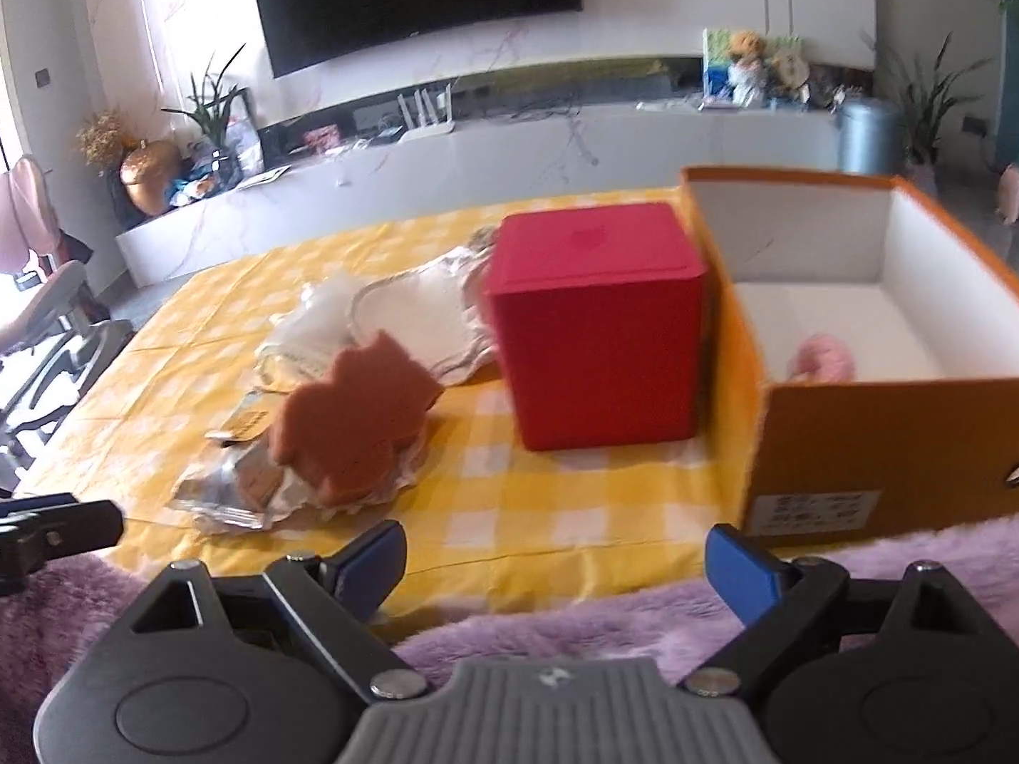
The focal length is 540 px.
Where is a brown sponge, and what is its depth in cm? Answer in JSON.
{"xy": [338, 432], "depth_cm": 29.1}
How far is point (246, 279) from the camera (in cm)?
64.1
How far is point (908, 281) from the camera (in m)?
0.38
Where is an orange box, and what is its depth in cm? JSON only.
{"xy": [963, 403], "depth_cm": 18.8}
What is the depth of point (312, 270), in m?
0.61
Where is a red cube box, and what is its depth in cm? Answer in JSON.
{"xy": [595, 296], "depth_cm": 26.8}
